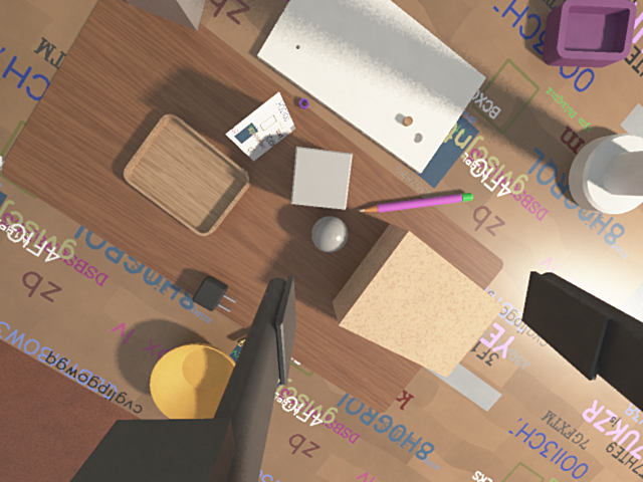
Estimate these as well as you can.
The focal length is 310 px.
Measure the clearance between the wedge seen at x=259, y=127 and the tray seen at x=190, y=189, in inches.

approximately 0.5 in

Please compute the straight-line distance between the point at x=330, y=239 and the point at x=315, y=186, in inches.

approximately 2.3 in

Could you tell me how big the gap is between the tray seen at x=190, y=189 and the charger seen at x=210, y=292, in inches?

approximately 1.9 in

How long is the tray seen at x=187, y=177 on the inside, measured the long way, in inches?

approximately 4.1 in

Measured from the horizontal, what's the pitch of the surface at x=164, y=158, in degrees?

approximately 0 deg

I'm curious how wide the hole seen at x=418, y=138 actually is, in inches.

approximately 0.4 in

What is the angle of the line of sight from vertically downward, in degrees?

approximately 10 deg

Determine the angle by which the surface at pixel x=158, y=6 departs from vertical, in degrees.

approximately 0 deg

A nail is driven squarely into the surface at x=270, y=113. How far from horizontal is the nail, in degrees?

approximately 16 deg

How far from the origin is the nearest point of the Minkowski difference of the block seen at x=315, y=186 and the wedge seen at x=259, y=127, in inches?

approximately 0.8 in

